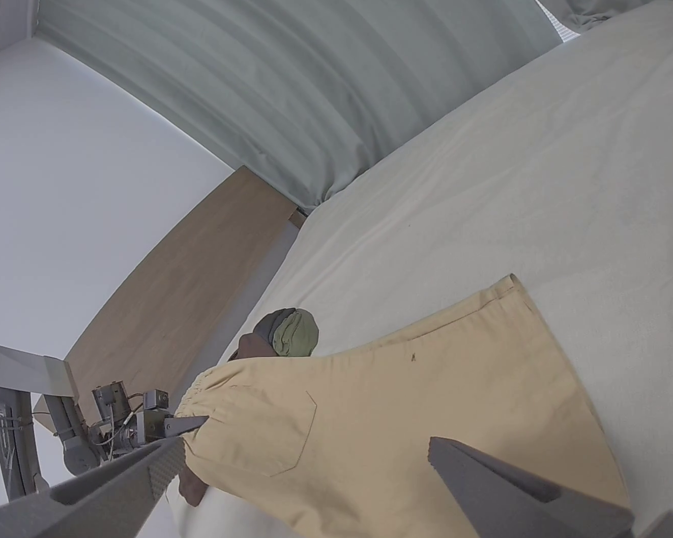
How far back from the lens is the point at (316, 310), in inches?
23.5 in or so.
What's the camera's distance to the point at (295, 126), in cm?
About 119.7 cm.
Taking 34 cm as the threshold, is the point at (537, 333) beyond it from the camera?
nope
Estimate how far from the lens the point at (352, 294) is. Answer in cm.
Looks like 52.6 cm.
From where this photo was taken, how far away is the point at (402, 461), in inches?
That's 7.9 in.
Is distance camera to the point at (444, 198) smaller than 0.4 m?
nope
